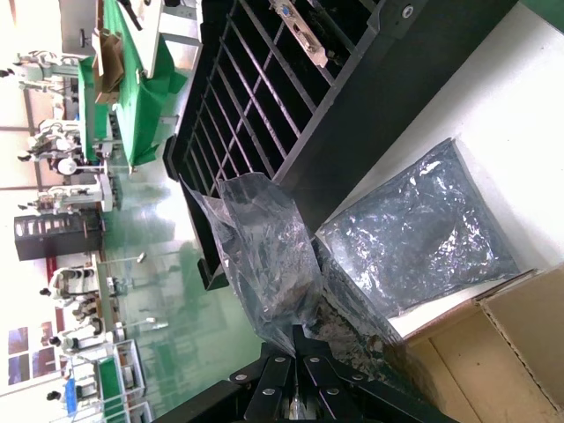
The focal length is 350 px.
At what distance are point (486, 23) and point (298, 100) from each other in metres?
0.218

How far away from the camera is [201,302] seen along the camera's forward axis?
348.1 centimetres

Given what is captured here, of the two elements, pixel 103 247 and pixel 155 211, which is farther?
pixel 103 247

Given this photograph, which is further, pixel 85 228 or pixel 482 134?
pixel 85 228

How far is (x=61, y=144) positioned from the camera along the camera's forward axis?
5.219 meters

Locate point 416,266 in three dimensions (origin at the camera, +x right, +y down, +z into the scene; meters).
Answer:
(0.170, 0.071, 0.428)

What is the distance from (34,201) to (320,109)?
7.029 meters

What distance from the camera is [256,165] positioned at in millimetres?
518

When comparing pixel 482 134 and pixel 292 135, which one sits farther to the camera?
pixel 292 135

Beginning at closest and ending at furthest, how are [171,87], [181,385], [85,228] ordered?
[171,87] < [181,385] < [85,228]

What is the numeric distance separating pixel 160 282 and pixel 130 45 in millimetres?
3441

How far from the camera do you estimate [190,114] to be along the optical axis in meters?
0.694

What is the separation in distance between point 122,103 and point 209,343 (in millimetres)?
2410

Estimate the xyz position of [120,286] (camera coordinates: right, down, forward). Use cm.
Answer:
(-291.6, 141.1, 629.5)

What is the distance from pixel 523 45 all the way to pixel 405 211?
0.206 meters

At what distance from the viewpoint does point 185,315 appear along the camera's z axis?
387.5 centimetres

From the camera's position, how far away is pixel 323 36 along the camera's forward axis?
37.0 cm

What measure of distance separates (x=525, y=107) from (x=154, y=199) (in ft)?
14.913

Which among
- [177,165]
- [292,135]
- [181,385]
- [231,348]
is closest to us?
[292,135]

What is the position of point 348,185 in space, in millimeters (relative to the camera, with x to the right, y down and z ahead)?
(99, -35, 500)

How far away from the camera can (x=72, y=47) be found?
546.3 centimetres

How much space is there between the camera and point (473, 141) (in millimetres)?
367

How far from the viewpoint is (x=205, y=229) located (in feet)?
2.157
